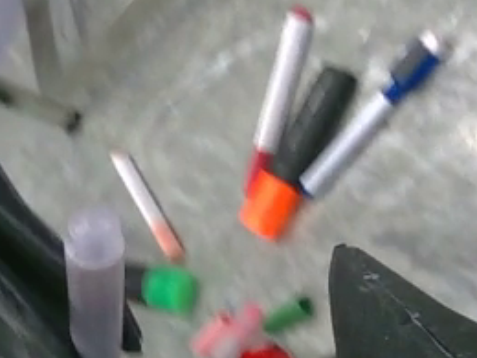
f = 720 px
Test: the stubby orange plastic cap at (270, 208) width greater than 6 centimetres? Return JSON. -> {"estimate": false}
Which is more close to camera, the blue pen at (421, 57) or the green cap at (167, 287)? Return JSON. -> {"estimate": "blue pen"}
